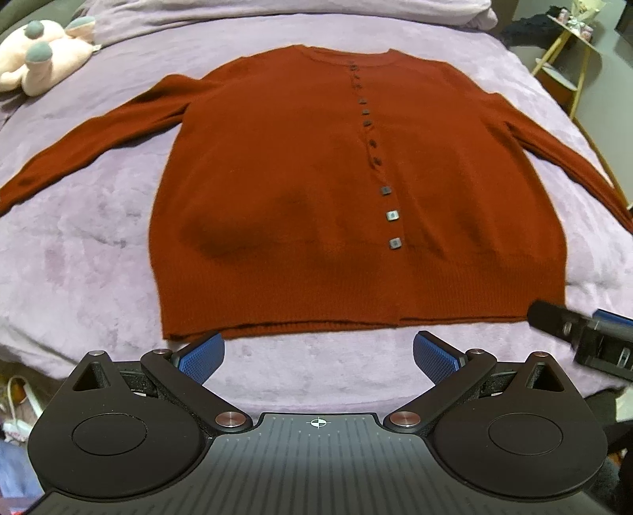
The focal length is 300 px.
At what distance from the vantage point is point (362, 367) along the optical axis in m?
0.227

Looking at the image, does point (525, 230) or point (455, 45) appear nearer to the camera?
point (525, 230)

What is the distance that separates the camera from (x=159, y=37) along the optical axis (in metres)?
0.556

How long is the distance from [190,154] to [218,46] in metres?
0.396

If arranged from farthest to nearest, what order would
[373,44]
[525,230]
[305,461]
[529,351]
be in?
[373,44] → [525,230] → [529,351] → [305,461]

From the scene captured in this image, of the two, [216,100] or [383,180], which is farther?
[216,100]

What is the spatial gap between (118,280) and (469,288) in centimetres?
34.1

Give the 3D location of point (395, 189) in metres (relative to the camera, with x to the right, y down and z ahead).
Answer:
(0.078, -0.073, 0.282)

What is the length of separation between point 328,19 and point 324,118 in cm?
52.7

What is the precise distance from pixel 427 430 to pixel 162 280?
0.237 metres

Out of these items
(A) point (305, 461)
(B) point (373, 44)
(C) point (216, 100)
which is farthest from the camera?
(B) point (373, 44)

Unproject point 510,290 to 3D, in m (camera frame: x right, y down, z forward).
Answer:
(0.195, 0.028, 0.251)

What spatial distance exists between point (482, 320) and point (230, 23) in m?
0.856

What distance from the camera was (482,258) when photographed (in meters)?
0.260

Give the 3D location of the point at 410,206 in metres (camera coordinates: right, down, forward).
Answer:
(0.091, -0.055, 0.276)

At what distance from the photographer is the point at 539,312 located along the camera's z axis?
0.137 metres

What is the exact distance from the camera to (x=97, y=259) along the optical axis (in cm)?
25.3

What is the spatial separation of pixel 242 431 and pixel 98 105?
615mm

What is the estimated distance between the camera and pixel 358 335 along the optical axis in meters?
0.239

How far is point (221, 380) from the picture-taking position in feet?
0.711

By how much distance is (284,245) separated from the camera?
251 millimetres

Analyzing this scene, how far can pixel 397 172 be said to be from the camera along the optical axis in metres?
0.295
